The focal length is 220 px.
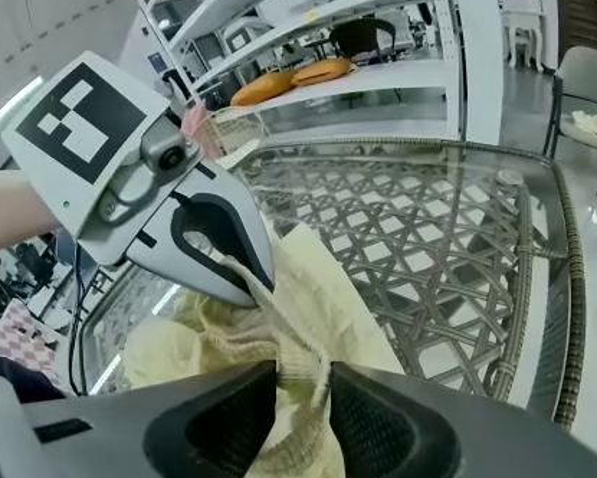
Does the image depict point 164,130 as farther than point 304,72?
No

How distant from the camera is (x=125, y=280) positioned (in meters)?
0.364

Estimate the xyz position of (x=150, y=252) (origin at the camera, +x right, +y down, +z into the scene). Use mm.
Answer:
(-92, 7, 120)

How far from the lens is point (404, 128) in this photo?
1.269 meters

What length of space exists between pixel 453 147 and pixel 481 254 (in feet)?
0.614

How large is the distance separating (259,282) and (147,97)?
13.3cm

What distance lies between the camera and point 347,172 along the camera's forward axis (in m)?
0.324

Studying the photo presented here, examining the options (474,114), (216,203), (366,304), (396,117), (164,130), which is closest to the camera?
(164,130)

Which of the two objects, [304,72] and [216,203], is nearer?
[216,203]

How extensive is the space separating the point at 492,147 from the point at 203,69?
623.9 cm

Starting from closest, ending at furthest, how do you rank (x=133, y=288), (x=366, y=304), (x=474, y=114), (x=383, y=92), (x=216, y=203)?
(x=216, y=203)
(x=366, y=304)
(x=133, y=288)
(x=474, y=114)
(x=383, y=92)

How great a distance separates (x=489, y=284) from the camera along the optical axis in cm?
14.2

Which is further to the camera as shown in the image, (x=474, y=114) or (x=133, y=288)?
(x=474, y=114)

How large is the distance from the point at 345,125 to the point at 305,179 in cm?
152.4

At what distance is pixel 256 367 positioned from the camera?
0.087m

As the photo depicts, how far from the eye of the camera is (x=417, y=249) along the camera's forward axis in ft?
0.637

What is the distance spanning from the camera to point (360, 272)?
20.4cm

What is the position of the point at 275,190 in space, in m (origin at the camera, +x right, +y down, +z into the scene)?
(-0.039, -0.083, 0.367)

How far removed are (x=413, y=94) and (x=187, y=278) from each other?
2.118 metres

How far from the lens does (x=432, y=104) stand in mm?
1328

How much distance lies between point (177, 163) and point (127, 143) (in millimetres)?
32

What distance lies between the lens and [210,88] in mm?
3899

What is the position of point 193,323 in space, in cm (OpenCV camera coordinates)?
(-9.8, 7.7, 18.2)
